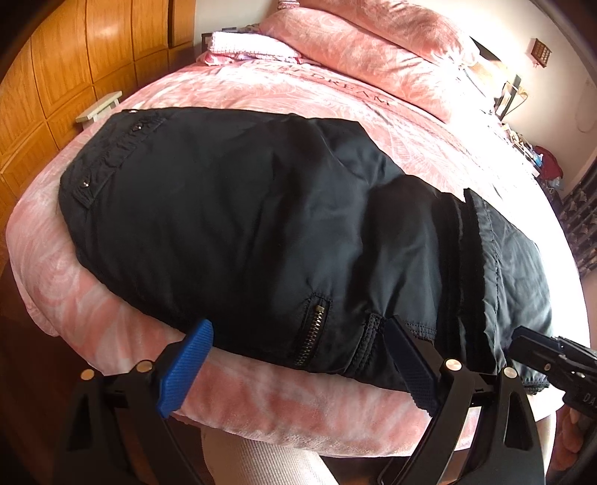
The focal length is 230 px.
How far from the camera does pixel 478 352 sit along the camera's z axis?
122 millimetres

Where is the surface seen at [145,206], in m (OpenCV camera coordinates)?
(-0.113, -0.035, 0.141)

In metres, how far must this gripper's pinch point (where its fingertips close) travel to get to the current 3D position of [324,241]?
0.05

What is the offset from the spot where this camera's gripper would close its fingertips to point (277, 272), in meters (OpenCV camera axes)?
(-0.012, -0.024, 0.001)

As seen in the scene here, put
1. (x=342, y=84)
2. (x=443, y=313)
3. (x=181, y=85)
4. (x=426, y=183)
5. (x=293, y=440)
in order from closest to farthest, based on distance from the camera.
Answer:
1. (x=293, y=440)
2. (x=443, y=313)
3. (x=426, y=183)
4. (x=181, y=85)
5. (x=342, y=84)

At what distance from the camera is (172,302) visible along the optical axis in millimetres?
122

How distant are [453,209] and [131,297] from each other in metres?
0.29

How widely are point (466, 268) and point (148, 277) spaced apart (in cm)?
24.6

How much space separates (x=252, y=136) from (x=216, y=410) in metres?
0.22

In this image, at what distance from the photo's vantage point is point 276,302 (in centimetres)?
12.5

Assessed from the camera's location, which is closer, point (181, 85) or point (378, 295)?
point (378, 295)

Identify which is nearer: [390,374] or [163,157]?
[390,374]

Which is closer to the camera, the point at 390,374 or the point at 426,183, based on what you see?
the point at 390,374

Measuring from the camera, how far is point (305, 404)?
12.6cm

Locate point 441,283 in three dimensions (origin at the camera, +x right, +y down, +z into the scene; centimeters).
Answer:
(11.6, 2.4, 15.9)

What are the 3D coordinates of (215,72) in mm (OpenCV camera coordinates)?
(-196, -431, 390)

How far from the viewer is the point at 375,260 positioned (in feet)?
0.49

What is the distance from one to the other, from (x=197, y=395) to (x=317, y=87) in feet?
1.74

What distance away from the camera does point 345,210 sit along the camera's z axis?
0.550 feet

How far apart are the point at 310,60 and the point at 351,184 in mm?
605

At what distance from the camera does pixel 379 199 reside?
19.8 centimetres

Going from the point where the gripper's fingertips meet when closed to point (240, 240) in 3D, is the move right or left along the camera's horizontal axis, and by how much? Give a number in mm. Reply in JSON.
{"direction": "left", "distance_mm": 35}

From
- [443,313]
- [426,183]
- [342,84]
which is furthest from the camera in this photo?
[342,84]

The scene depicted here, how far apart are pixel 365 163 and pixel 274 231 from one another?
13.3cm

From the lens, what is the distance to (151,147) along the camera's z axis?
0.16 metres

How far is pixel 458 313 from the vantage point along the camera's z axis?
0.14 meters

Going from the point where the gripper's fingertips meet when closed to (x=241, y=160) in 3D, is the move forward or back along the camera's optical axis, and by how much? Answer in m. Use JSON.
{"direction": "forward", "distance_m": 0.037}
